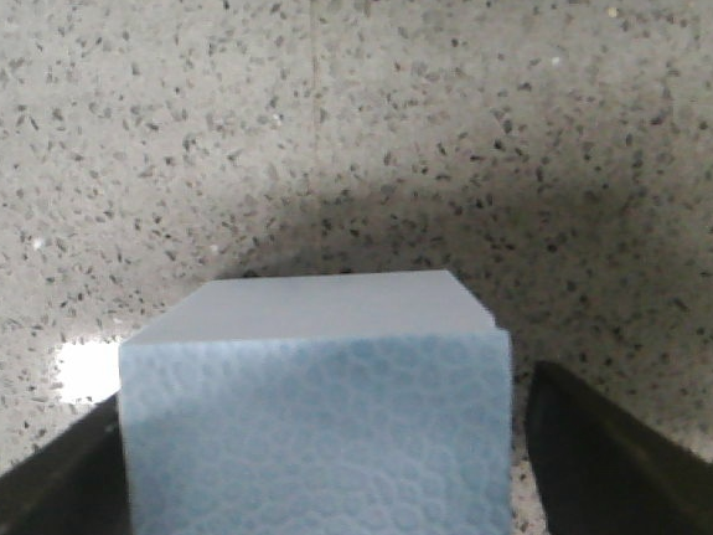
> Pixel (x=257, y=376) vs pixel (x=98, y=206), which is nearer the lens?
pixel (x=257, y=376)
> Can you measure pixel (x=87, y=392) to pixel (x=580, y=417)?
about 0.121 meters
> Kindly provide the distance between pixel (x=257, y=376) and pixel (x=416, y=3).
about 0.098 meters
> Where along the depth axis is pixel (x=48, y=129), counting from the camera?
about 0.148 meters
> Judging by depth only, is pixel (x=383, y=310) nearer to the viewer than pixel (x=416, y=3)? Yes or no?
yes
